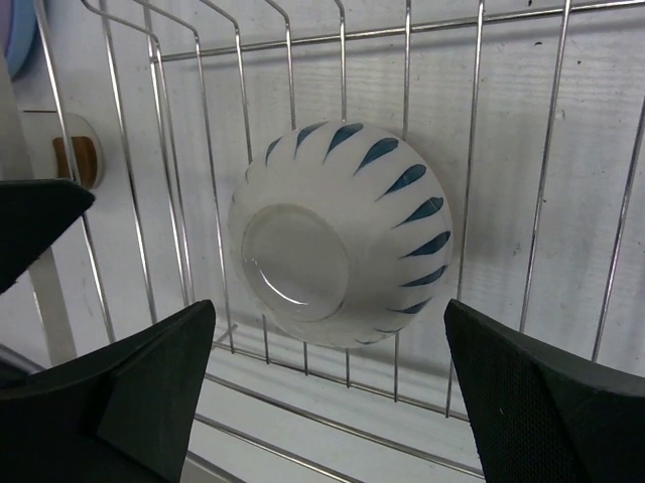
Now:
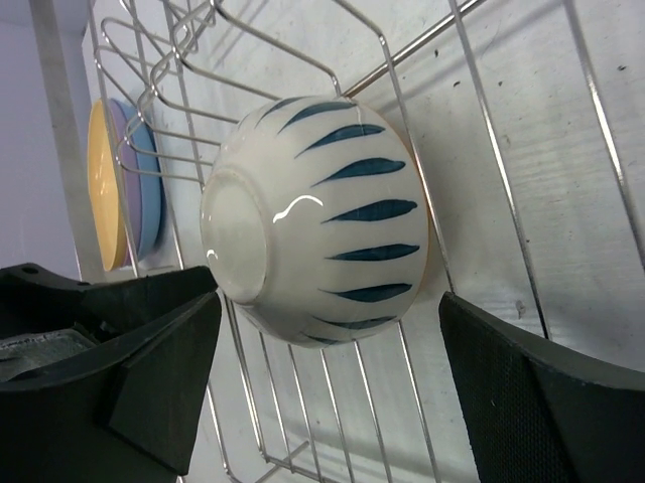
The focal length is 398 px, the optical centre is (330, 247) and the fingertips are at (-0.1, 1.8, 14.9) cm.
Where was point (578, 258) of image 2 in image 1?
[578, 223]
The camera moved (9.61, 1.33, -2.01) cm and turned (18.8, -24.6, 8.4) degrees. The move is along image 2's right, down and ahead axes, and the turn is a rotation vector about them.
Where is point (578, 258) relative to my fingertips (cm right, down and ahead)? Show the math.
Match in image 1: (578, 223)
Lens distortion: small
Corrected for the turn = (578, 223) rotated by (-18.8, 24.6, -8.4) degrees = (945, 306)
Disparity in x = 945 - 578 = 367 px
Pixels from centre = 945 - 330 = 615 px
Depth = (focal length * move right - pixels from centre * move ahead) / disparity = (398 * 9.61 - 615 * (-2.01)) / 367 = (3824.78 - (-1236.15)) / 367 = 5060.93 / 367 = 13.8 cm
Right of the camera = (x - centre x) * depth / focal length = (578 - 330) * 13.8 / 398 = 8.6 cm
Down from the camera = (y - centre y) * depth / focal length = (258 - 247) * 13.8 / 398 = 0.4 cm
Offset = (right, down, depth) - fingertips = (8.6, 0.4, 13.8) - (-0.1, 1.8, 14.9) = (8.7, -1.4, -1.1) cm
If I closed now, would that point be between the fingertips? no
